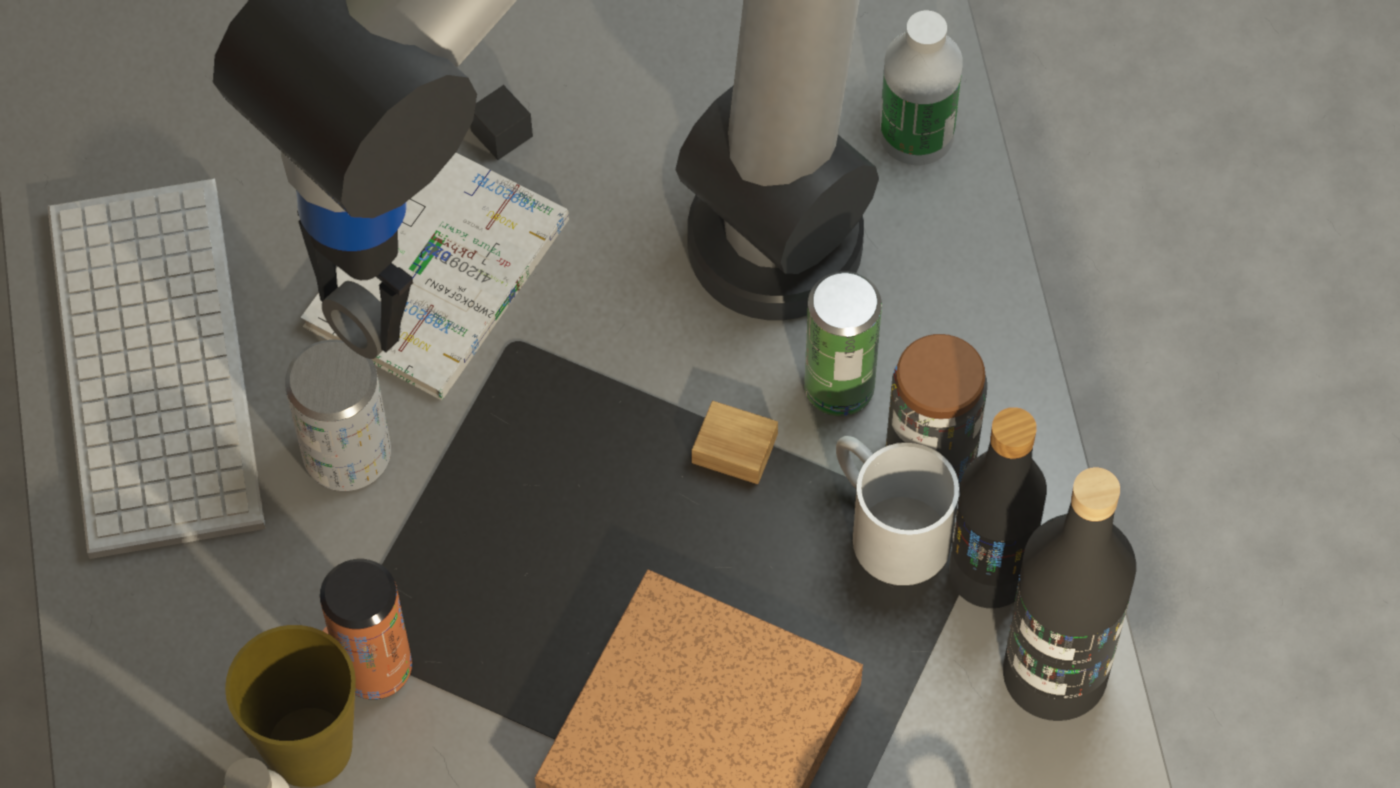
Question: How far into the scene is the can near x=338, y=415, counting from the camera (meters)? Roughly is fine.
Answer: 2.4

Question: Give me the depth of the spot at pixel x=687, y=528. Report lengths in meters. Roughly is fine.
Answer: 2.5

Question: Estimate the distance between the camera and the bottle near x=1070, y=604. Report lengths in meters. Roughly is fine.
Answer: 2.2

Question: I'd like the distance from the camera to the spot at pixel x=821, y=322. Report lengths in meters. Roughly is fine.
Answer: 2.4

Question: More than 3.3 metres between the camera and the spot at pixel x=1099, y=682?
Answer: No.

Question: whats closer to the camera the spot at pixel x=1329, y=11 or the spot at pixel x=919, y=123
Answer: spot at pixel x=919, y=123

Question: Tell me how far into the scene the spot at pixel x=487, y=50 sits, measured from the camera. Report lengths in meters. Roughly is fine.
Answer: 2.7

Question: Estimate the distance between the camera and the spot at pixel x=274, y=775. Report lengths in meters. Roughly is fine.
Answer: 2.3

